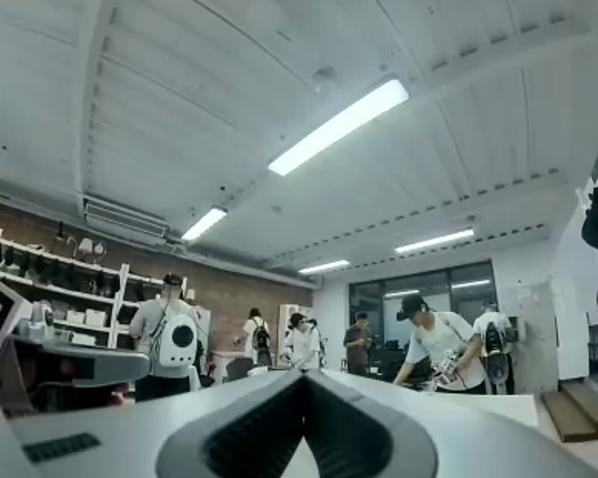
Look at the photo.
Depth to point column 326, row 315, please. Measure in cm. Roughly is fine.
approximately 532 cm
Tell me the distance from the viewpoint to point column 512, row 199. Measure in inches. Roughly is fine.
approximately 90 in
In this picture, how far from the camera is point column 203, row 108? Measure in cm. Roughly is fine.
approximately 179 cm
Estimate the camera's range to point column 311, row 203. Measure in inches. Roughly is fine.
approximately 123 in
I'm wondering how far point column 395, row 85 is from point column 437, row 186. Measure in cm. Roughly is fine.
approximately 180 cm
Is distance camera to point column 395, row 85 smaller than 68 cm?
no
